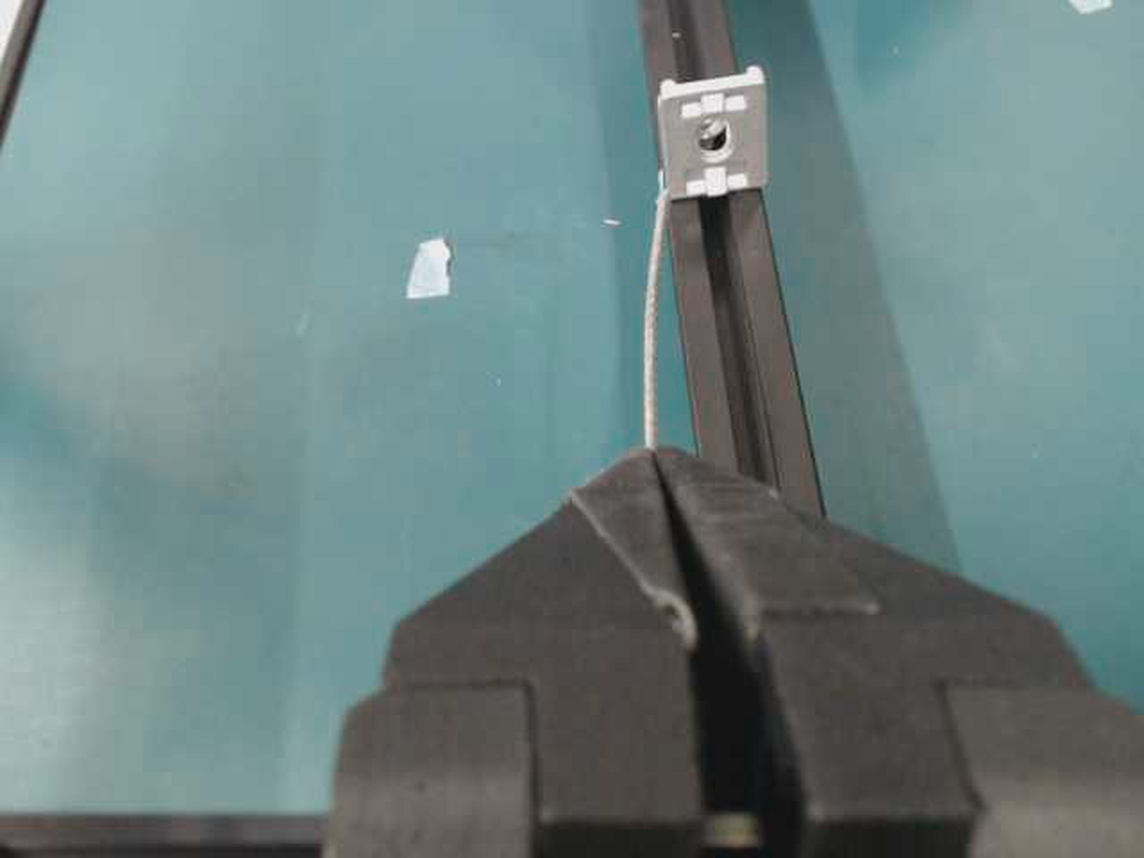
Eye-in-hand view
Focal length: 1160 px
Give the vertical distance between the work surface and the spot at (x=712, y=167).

~4.5cm

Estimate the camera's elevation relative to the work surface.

~20.8cm

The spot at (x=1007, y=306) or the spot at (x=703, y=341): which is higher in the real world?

the spot at (x=703, y=341)

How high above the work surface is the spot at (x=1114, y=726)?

~14.0cm

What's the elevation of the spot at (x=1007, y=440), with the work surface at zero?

~0.0cm

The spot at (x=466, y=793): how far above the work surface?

~14.9cm

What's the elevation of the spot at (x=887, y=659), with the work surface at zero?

~13.9cm

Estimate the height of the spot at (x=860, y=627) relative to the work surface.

~13.7cm

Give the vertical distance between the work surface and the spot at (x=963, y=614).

~13.5cm

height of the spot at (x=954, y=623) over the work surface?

~13.6cm

